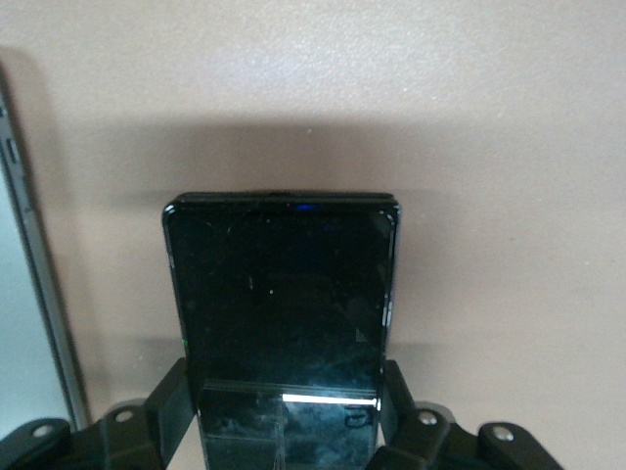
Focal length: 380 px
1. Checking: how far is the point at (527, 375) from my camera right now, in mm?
Around 155 mm.
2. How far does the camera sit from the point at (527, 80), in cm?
Around 12.0 cm.
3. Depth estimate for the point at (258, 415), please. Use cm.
Around 14.1 cm.
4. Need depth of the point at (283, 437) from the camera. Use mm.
Around 144 mm.
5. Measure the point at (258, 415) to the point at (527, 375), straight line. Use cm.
Around 11.1 cm.
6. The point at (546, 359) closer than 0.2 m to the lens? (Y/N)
Y.
